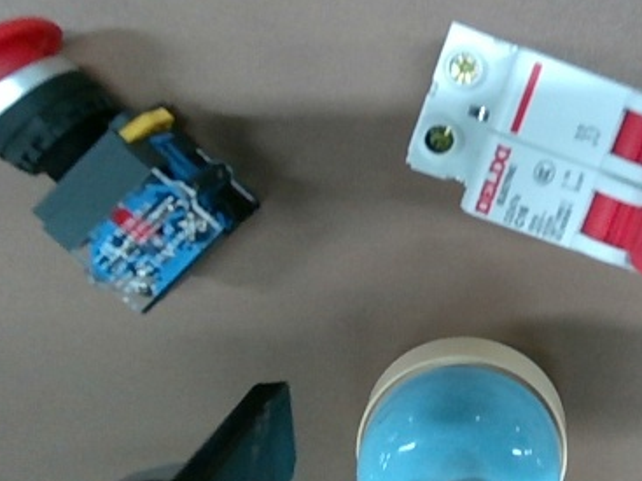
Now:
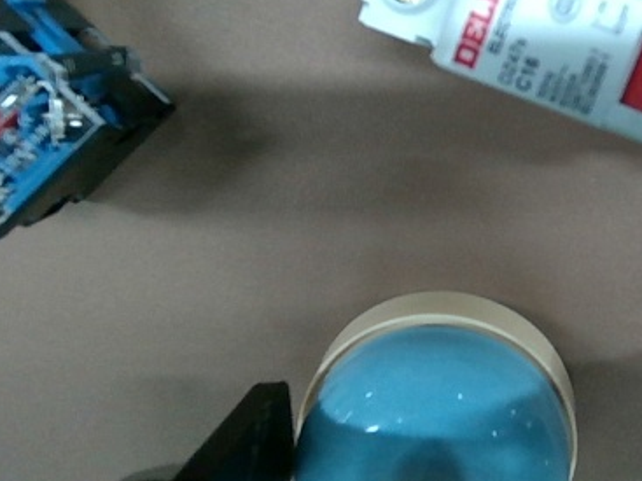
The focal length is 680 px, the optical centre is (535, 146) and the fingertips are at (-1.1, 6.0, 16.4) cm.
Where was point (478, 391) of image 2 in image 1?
[491, 414]
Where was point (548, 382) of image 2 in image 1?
[543, 404]
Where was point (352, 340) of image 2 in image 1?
[396, 377]
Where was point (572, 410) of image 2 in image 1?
[562, 421]
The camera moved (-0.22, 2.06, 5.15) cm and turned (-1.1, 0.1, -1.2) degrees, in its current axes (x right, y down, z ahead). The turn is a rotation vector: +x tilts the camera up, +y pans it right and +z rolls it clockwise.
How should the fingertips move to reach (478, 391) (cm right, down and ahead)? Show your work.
Match in image 1: (491, 414)
Lens distortion: small
Without the rotation = (491, 414) rotated by (1.1, -0.1, 1.2) degrees = (485, 398)
Shift in x = 485 − 478 = 7 px, too small to triangulate
Depth by eye ≈ 13.3 cm
Right of the camera = (x − centre x) × depth / focal length = (478 − 535) × 13.3 / 680 = -1.1 cm
Down from the camera = (y − centre y) × depth / focal length = (391 − 146) × 13.3 / 680 = 4.8 cm
Offset = (right, down, depth) − fingertips = (-1.1, 4.8, 13.3) − (-1.1, 6.0, 16.4) = (0.0, -1.2, -3.1) cm
If I closed now, would that point be between the fingertips? maybe
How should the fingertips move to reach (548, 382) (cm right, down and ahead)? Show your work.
Match in image 1: (543, 404)
Lens distortion: small, but the shift is too small to rely on once the turn is undone
Depth by eye ≈ 14.6 cm
Right of the camera = (x − centre x) × depth / focal length = (548 − 535) × 14.6 / 680 = 0.3 cm
Down from the camera = (y − centre y) × depth / focal length = (382 − 146) × 14.6 / 680 = 5.1 cm
Offset = (right, down, depth) − fingertips = (0.3, 5.1, 14.6) − (-1.1, 6.0, 16.4) = (1.4, -0.9, -1.8) cm
If I closed now, would that point be between the fingertips? maybe
